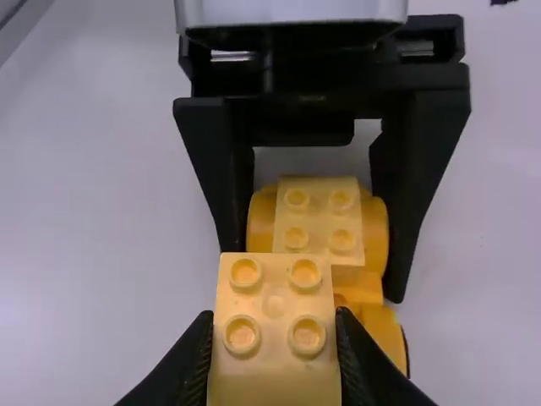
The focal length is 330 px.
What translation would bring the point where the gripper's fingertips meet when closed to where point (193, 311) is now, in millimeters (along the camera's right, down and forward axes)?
(-35, 11, 51)

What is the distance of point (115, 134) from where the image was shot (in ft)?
0.689

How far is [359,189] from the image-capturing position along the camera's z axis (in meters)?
0.129

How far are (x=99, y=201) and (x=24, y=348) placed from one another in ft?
0.251

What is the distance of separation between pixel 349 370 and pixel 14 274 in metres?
0.166

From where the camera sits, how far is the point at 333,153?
19.3 centimetres

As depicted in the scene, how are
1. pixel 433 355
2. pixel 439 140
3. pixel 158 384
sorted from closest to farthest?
pixel 158 384 < pixel 439 140 < pixel 433 355

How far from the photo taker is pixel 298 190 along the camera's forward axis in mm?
125

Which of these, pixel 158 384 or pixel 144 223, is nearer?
pixel 158 384

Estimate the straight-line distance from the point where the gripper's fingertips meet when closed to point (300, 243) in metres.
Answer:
0.031

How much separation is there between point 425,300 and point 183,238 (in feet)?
0.382

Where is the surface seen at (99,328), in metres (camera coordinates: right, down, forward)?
(-0.076, 0.053, 0.144)

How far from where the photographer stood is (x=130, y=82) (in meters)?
0.239

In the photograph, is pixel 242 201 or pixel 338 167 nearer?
pixel 242 201

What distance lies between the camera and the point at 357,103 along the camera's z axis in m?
0.119

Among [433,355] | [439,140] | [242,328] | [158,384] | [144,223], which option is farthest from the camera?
[144,223]

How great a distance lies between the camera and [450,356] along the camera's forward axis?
13.1 cm

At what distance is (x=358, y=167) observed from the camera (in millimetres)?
186

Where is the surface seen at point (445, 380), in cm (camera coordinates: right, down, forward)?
(6.7, 6.7, 12.7)

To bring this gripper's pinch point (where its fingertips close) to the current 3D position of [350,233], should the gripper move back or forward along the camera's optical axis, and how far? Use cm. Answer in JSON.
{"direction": "forward", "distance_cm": 2.1}

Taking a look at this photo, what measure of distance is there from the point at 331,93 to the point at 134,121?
0.499 ft

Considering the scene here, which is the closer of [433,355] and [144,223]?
[433,355]

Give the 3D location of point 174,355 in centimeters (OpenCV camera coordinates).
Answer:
(-2.0, 3.0, 6.8)

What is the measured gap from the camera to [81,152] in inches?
7.98

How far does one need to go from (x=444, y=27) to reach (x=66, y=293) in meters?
0.190

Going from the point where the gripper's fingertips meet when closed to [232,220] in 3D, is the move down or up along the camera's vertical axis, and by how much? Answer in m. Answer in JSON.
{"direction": "up", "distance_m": 0.030}

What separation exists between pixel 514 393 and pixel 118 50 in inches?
12.60
